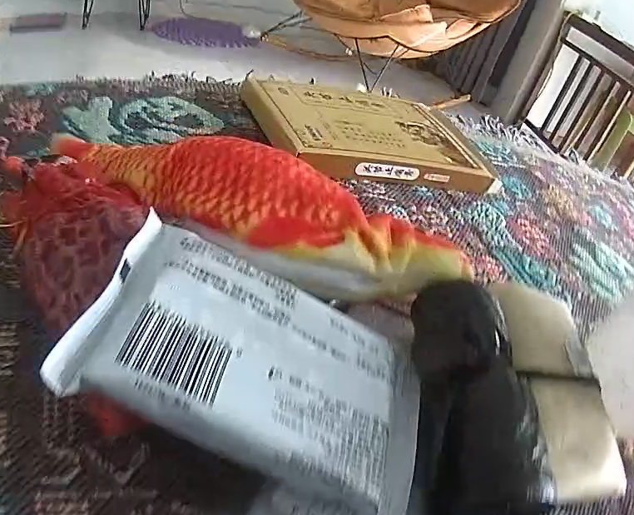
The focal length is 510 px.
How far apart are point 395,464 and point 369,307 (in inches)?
3.79

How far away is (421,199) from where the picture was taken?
0.376m

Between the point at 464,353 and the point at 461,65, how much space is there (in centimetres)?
271.2

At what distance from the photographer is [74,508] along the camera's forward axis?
0.144 metres

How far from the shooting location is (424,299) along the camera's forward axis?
0.742 feet

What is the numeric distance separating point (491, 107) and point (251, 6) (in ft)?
4.340

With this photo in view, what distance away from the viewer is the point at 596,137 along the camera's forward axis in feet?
6.853

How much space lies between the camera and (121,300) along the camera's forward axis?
0.503 feet

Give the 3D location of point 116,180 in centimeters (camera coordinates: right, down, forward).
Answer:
(-9.8, -4.2, 24.2)

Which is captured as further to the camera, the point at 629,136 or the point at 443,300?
the point at 629,136

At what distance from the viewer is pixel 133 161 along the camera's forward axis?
24.4 cm

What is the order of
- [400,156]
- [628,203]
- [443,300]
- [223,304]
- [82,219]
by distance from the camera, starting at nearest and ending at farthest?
[223,304] → [82,219] → [443,300] → [400,156] → [628,203]

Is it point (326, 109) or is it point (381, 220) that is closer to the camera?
point (381, 220)

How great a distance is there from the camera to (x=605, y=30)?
2.136 m

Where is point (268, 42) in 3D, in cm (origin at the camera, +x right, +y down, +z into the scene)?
(-19.7, -103.2, 228.9)

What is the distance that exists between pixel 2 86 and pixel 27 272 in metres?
0.271

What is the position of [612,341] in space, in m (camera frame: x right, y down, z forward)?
(0.162, 0.036, 0.245)

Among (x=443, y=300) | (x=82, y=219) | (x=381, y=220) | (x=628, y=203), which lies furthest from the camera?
(x=628, y=203)

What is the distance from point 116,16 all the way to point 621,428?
2667 mm

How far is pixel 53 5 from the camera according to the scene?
2.106m

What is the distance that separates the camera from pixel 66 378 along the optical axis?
131 millimetres

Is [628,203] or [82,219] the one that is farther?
[628,203]

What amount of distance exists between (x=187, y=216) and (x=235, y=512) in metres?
0.128
